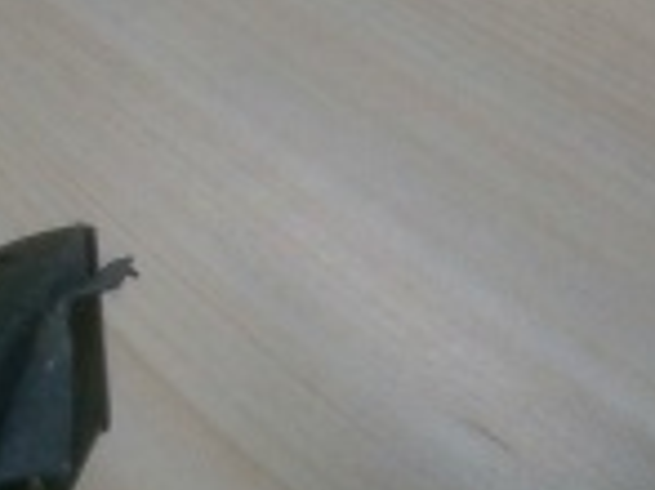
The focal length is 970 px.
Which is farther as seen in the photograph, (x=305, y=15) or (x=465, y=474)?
(x=305, y=15)

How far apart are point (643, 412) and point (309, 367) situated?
46 millimetres

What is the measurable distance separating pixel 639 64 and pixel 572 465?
6.9 centimetres

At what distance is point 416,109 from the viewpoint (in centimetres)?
15.9

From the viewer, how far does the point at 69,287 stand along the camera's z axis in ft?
0.29

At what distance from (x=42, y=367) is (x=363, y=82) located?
0.10 meters

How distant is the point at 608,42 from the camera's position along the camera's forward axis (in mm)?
161

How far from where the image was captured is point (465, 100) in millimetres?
158

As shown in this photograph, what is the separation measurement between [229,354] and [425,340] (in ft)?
0.09

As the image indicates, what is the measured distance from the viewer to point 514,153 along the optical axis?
152 millimetres

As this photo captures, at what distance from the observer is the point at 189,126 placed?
163mm

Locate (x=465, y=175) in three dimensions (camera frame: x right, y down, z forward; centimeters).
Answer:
(2.2, -1.1, 15.2)

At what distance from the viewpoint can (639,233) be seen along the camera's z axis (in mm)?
143

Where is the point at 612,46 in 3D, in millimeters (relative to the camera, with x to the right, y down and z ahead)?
(48, -33, 160)

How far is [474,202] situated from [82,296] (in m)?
0.07

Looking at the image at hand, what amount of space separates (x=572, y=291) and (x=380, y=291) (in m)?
0.03

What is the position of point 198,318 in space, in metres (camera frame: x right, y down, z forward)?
(-0.019, 0.011, 0.145)

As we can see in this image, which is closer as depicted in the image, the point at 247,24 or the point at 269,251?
the point at 269,251

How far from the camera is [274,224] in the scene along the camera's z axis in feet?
0.50

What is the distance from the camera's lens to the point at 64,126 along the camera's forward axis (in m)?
0.17
